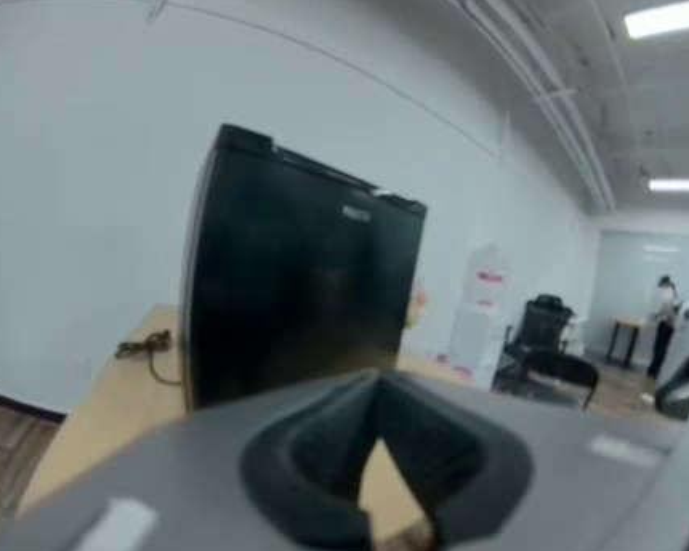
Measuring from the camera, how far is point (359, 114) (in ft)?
3.836

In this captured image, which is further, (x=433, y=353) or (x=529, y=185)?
(x=529, y=185)

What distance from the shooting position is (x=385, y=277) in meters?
0.446

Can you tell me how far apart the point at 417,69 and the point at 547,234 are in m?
2.578

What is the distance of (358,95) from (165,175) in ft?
3.472

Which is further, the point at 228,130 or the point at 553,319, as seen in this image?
the point at 553,319

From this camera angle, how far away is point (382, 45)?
1137mm

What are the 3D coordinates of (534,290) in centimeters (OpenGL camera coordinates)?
(227.4, -23.1, -240.4)

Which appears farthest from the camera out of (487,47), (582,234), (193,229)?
(582,234)

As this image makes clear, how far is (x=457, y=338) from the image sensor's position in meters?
1.710

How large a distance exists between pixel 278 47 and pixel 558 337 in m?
3.280

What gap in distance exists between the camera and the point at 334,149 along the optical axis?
1.146m

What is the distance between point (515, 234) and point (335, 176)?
7.911 ft

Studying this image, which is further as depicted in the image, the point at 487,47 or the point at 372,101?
the point at 487,47

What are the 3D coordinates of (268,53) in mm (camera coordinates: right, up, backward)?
(-415, 1082, -904)

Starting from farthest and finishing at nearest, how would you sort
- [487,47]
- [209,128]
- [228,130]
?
1. [487,47]
2. [209,128]
3. [228,130]

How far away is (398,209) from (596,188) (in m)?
4.364

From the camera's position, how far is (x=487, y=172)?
1724 millimetres

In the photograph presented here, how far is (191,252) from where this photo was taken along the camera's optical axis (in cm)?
27.9

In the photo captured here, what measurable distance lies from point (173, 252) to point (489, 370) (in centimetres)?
215.8

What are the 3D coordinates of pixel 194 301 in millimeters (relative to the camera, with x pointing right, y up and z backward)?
(-179, -34, -271)

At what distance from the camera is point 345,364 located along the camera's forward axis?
428mm

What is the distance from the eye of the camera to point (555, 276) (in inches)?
107.46
